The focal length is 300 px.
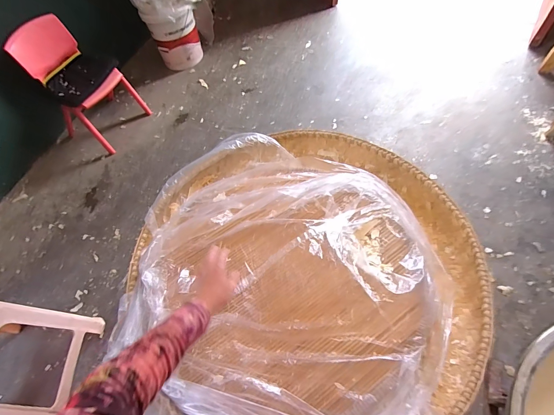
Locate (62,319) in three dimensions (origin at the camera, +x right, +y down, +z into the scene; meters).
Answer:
(-0.667, 0.346, 0.862)

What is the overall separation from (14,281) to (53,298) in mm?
248

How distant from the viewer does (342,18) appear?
2.00 meters

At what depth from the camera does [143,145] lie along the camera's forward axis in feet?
4.88

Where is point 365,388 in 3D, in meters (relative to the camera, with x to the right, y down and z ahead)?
(0.166, 0.344, 0.573)

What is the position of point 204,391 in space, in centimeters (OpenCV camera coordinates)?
(-14.0, 35.6, 55.6)

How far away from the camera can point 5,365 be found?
102.7 cm

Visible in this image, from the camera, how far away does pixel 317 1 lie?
2.05 m

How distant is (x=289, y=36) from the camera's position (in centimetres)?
189.2

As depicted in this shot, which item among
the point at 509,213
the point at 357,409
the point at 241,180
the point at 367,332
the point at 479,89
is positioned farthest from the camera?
the point at 479,89

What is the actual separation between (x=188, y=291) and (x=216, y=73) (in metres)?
1.46

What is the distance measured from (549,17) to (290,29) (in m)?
1.30

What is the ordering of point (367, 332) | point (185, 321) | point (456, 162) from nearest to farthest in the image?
1. point (185, 321)
2. point (367, 332)
3. point (456, 162)

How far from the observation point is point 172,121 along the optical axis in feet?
5.16

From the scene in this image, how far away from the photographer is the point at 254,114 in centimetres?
158.0

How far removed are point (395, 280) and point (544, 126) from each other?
4.284ft

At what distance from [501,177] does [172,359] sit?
1.43 meters

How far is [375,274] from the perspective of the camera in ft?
2.12

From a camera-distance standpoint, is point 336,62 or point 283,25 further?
point 283,25

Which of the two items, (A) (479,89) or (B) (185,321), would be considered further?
(A) (479,89)

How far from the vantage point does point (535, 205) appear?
1.24 metres

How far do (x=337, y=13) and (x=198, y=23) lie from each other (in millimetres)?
900

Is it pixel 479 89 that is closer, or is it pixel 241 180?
pixel 241 180
